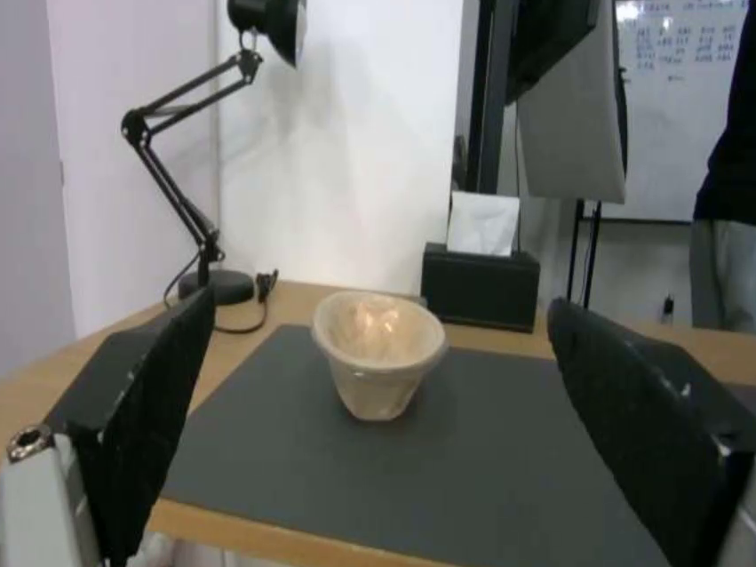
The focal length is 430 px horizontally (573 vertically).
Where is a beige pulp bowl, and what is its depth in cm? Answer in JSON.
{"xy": [381, 343], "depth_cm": 56.3}
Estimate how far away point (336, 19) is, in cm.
89.4
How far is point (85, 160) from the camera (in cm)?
103.1
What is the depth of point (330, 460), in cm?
41.6
